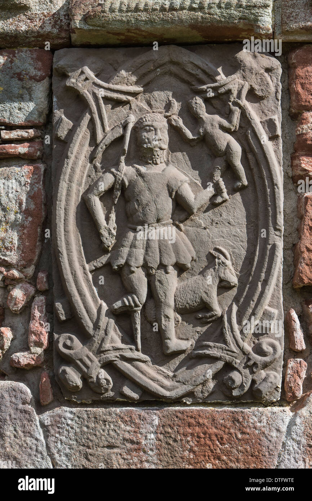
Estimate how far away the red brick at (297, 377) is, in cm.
256.2
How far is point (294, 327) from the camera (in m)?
2.59
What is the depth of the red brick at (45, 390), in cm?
253.5
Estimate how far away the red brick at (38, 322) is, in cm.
257.6
